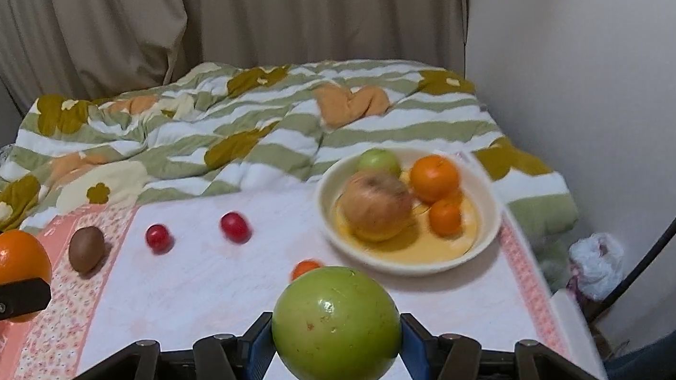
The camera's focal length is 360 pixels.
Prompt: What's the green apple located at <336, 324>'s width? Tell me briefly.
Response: Roughly 4.5 cm.

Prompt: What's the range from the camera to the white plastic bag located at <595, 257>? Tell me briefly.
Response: 64.5 cm or so.

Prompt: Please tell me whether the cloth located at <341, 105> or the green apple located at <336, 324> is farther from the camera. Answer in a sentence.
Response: The cloth is the more distant one.

